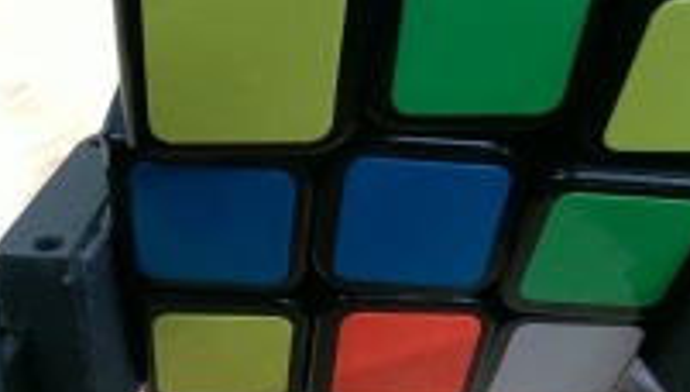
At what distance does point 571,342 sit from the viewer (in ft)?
0.301

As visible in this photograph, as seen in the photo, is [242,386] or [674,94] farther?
[242,386]

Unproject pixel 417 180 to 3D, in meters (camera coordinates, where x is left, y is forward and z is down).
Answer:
(-0.007, 0.077, -0.002)

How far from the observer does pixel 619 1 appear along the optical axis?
0.066m

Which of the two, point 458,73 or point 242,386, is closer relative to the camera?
point 458,73

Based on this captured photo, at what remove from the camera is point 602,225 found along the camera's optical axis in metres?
0.081

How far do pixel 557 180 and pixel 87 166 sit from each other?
55 millimetres

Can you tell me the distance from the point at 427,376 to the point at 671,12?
5.1cm

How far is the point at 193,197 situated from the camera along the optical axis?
76 mm

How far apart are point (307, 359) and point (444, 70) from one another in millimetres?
40

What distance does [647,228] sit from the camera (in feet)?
0.267

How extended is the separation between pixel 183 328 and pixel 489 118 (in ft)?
0.136

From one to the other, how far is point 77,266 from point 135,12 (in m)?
0.026

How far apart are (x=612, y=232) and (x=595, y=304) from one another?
11 mm

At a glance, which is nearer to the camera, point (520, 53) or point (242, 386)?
point (520, 53)

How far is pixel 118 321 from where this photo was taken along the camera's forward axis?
8.2cm

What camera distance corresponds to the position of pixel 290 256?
82 mm

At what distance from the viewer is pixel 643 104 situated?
2.81 inches

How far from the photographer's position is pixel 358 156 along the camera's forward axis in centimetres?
7.5

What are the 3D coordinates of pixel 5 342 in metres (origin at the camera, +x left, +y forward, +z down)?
(0.033, 0.071, 0.014)

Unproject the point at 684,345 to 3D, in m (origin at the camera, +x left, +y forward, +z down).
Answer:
(-0.039, 0.088, 0.017)
